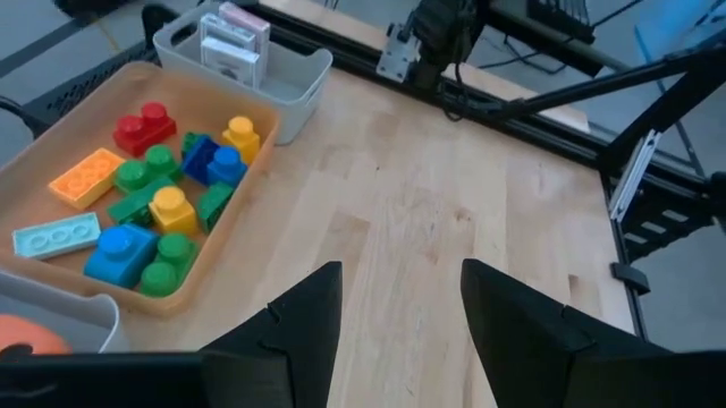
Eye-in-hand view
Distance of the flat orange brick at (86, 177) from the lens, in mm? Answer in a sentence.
In camera coordinates, the flat orange brick at (86, 177) has a depth of 372 millimeters.
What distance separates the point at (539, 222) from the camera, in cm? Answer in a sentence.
From where the picture was taken, the point at (539, 222) is about 54.0 centimeters away.
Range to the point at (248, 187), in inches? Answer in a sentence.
The range from the camera to the point at (248, 187) is 16.4 inches.
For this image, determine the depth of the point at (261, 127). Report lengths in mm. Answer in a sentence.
Along the camera's viewing axis, the point at (261, 127) is 445 millimeters out.
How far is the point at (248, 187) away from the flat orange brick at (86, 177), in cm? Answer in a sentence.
The actual distance between the point at (248, 187) and the flat orange brick at (86, 177) is close to 16.0 centimeters.
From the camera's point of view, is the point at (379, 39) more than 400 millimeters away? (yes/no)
yes
